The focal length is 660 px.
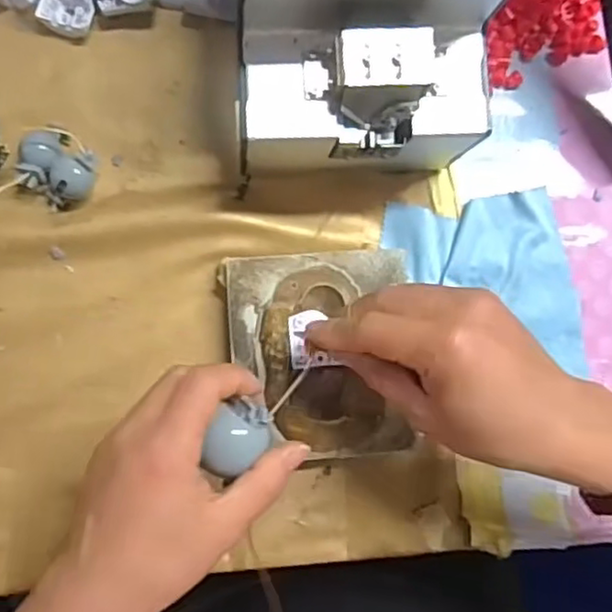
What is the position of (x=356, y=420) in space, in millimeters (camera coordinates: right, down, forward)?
(27, 64, 380)

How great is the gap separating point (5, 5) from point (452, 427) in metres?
0.361

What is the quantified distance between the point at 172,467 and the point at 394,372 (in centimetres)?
10.5

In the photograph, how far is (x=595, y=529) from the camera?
41.8 cm

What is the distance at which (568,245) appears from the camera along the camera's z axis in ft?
1.409

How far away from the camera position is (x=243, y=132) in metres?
0.326

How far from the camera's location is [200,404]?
0.946 ft

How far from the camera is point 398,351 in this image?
0.930 feet

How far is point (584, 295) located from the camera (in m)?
0.424

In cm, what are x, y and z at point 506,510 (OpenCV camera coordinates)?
(11.9, 12.2, 41.1)

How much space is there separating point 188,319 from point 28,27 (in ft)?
0.684

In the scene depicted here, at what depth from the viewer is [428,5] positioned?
0.325m

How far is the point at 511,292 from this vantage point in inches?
16.45

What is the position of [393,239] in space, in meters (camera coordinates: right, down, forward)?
(0.052, -0.042, 0.411)

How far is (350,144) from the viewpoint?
34.2cm

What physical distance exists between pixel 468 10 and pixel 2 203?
0.919 ft
